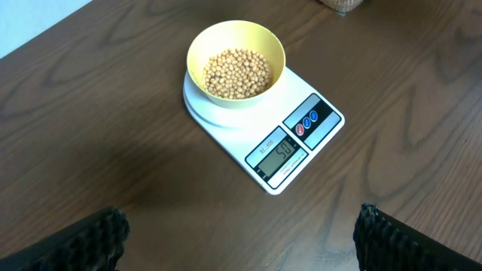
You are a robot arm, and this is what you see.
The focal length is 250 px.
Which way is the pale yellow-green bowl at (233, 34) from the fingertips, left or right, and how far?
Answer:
My estimate is 1.2 centimetres to the left.
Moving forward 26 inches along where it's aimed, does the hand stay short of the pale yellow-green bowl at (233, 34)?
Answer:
no
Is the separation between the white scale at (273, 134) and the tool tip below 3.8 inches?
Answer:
no
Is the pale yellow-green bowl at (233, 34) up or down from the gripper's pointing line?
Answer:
It's up.
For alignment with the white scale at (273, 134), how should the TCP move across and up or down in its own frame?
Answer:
Move the gripper 4.1 centimetres to the right and 6.8 centimetres down.
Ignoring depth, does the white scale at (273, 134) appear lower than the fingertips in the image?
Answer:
No.
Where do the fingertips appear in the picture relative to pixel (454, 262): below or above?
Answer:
The fingertips appear above pixel (454, 262) in the picture.
